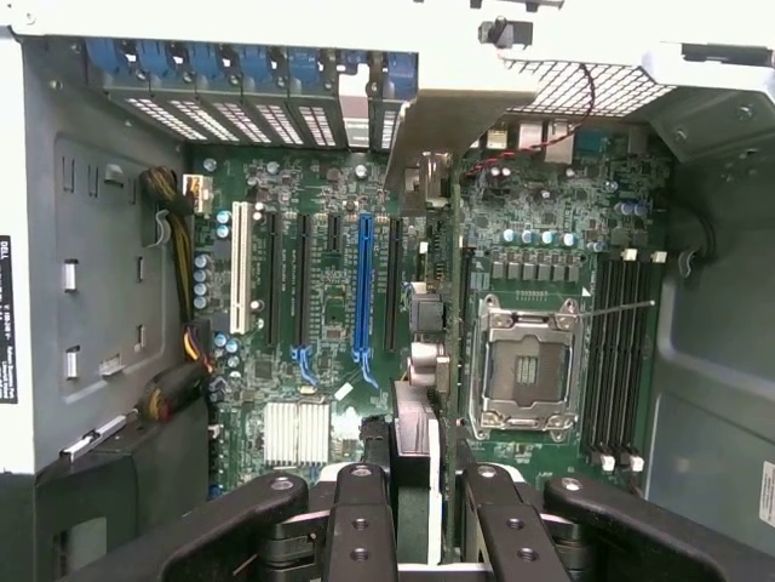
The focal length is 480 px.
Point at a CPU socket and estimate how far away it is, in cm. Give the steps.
Location: (526, 352)
Endpoints: (521, 430), (528, 311)
Size in the image = √((528 - 521)² + (430 - 311)²) = 119 px
True size ≈ 8.3 cm
Distance = focal length · true size / size in the image = 480 · 8.3 / 119 = 33.5 cm
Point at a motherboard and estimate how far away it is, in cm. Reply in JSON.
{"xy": [323, 287], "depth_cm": 32.4}
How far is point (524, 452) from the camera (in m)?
0.338
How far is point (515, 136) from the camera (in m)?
0.298
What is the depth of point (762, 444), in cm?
24.1
